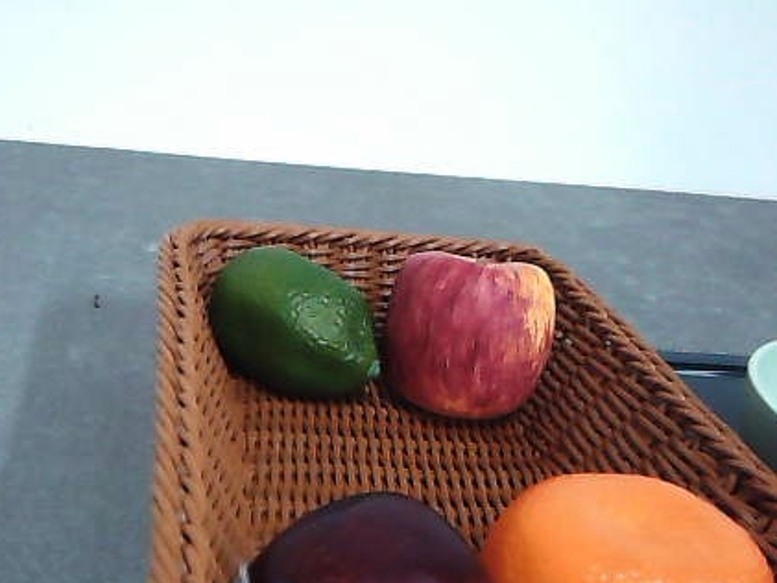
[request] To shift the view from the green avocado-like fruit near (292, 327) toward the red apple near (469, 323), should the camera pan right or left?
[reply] right
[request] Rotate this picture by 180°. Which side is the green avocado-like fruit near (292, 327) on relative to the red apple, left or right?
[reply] right
